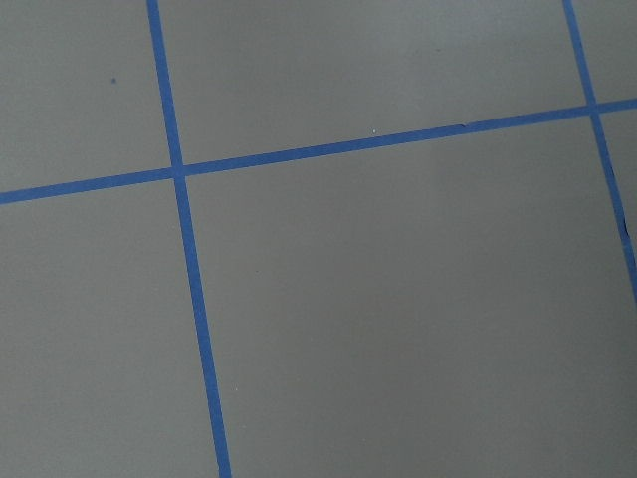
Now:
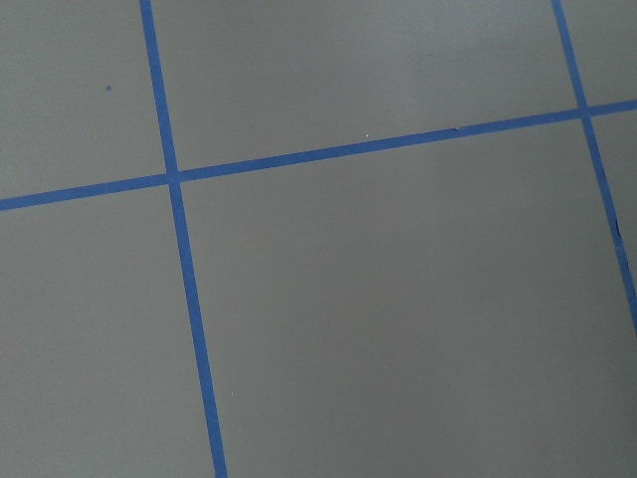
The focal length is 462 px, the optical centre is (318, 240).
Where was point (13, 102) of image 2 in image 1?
[18, 93]
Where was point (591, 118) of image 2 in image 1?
[600, 115]
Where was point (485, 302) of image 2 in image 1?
[490, 299]
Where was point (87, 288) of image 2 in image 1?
[91, 282]
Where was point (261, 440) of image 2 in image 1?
[264, 436]
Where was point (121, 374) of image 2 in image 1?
[125, 369]
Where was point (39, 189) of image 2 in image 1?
[43, 182]
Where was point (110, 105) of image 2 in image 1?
[116, 97]
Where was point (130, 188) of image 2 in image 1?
[135, 182]
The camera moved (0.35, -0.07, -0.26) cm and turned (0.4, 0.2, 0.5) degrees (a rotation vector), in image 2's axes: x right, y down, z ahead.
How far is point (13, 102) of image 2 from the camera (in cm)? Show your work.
Same point in image 1: (18, 93)
Lens distortion: small
Corrected for the turn = (18, 93) rotated by (-0.4, -0.2, -0.5) degrees = (15, 99)
Disparity in y = 99 − 102 = -3 px, too small to triangulate
Depth ≈ 40.7 cm
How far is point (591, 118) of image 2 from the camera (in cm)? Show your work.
Same point in image 1: (600, 115)
Lens distortion: small
Corrected for the turn = (600, 115) rotated by (-0.4, -0.2, -0.5) degrees = (596, 116)
Disparity in x = 596 − 591 = 5 px, too small to triangulate
Depth ≈ 45.5 cm
